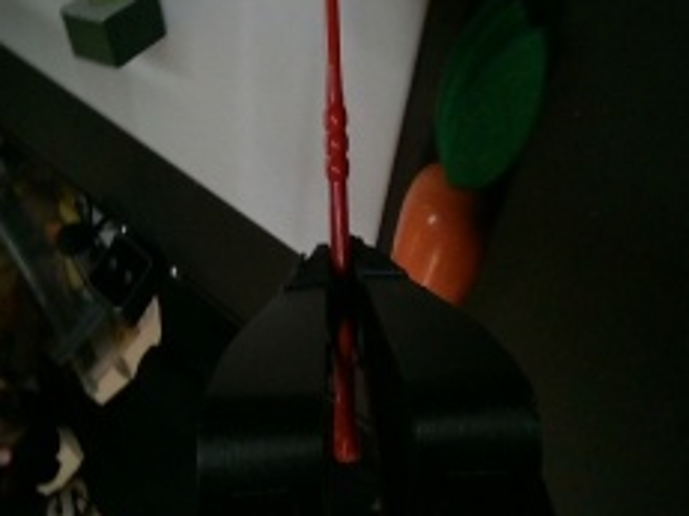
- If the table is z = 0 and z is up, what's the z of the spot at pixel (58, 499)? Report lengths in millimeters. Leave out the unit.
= 119
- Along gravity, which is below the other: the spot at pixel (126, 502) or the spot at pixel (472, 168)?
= spot at pixel (472, 168)
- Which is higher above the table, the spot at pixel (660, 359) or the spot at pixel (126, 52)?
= spot at pixel (126, 52)
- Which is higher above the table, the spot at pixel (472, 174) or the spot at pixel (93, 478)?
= spot at pixel (93, 478)
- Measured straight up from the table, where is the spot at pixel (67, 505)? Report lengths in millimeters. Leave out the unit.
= 116
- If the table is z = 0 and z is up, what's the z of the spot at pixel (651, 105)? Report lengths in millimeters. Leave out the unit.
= 0
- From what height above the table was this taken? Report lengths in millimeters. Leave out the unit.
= 167
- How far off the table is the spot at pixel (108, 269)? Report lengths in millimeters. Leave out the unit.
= 29
